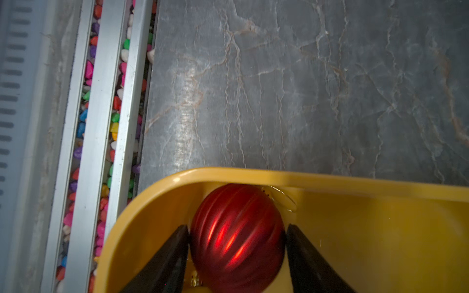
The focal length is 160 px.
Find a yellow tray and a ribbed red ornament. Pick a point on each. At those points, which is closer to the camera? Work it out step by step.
Yellow tray: at (388, 231), depth ≈ 12.8 cm
Ribbed red ornament: at (237, 227), depth ≈ 8.0 cm
Comparison: 8.0 < 12.8
Closer: ribbed red ornament
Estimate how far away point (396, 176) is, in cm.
13.2
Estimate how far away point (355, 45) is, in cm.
13.7
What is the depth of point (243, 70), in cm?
13.9
